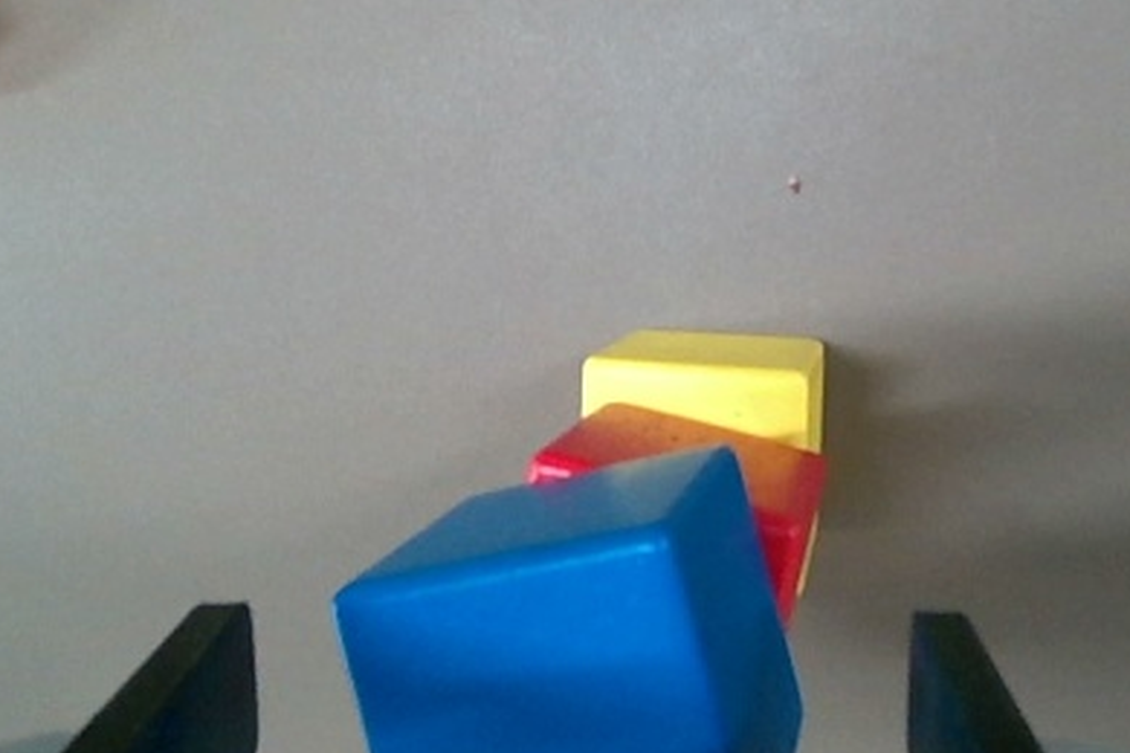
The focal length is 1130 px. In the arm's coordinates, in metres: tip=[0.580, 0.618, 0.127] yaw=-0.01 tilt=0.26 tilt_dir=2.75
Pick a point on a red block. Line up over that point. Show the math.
Red block: pixel (786, 514)
Spot straight below the gripper: (594, 641)
Offset right in the image ~ 0.023 m
Offset up in the image ~ 0.008 m
Image right, in the arm's axes = (cos(yaw), sin(yaw)) = (cos(-0.01), sin(-0.01)) = (1.000, -0.010)
Image up, in the arm's axes = (-sin(yaw), cos(yaw)) = (0.010, 1.000)
Move = offset right * image right + offset up * image up = 0.023 * (1.000, -0.010) + 0.008 * (0.010, 1.000) = (0.023, 0.008) m
Target = tip + move = (0.580, 0.618) + (0.023, 0.008) = (0.603, 0.626) m
Distance to move = sqrt(0.023**2 + 0.008**2) = 0.024 m
Lined up before moving (within 0.02 m)? 0.024 >= 0.02, so no
